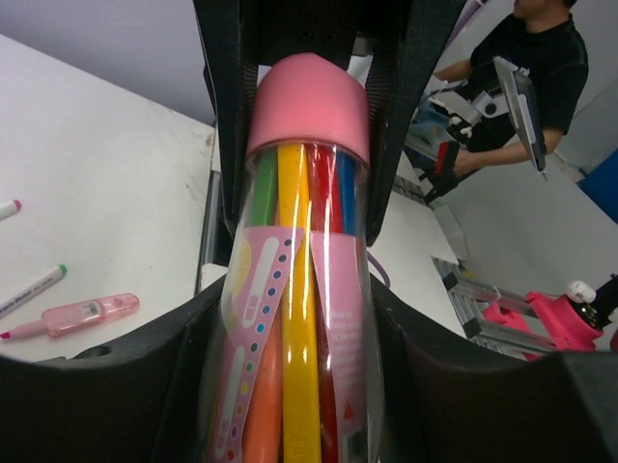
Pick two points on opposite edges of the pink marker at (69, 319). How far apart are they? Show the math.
Physical size ~ 2.6 cm
Edge pixels: (66, 305), (72, 331)
Size in pixels = sqrt((72 - 66)**2 + (331 - 305)**2) = 27 px
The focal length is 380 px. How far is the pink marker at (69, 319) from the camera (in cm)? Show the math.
Distance from the camera = focal length * physical size / size in pixels = 380 * 2.6 / 27 = 36.6 cm
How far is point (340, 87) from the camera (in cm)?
11.8
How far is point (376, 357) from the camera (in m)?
0.093
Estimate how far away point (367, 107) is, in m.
0.126
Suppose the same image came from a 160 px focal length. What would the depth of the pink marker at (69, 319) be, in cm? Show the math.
Distance from the camera = focal length * physical size / size in pixels = 160 * 2.6 / 27 = 15.4 cm
